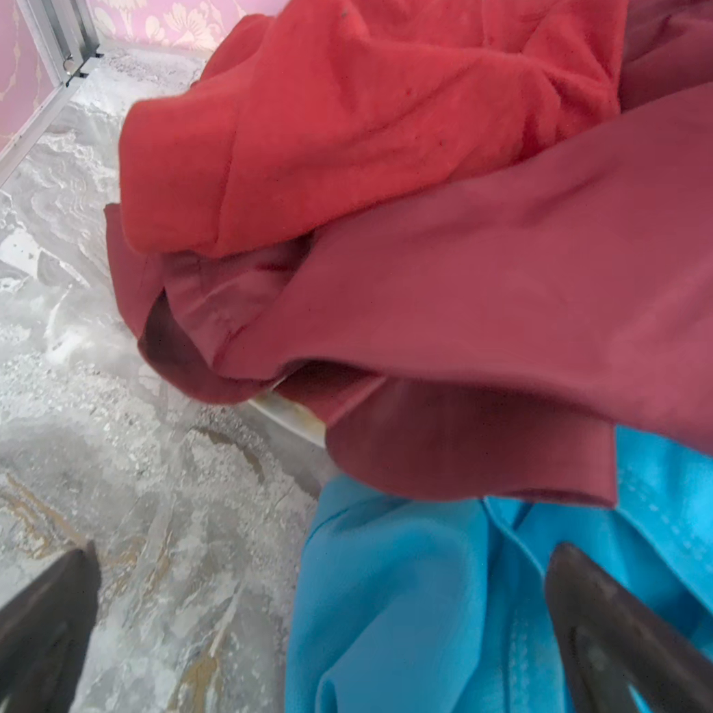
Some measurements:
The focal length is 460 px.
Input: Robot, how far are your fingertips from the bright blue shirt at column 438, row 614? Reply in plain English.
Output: Measured from the fingertips, the bright blue shirt at column 438, row 614 is 5.9cm away.
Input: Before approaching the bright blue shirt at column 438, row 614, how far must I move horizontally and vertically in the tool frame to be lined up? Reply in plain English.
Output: To line the gripper up with the bright blue shirt at column 438, row 614 in its own frame, it should move 3.4cm to the right and 4.4cm down.
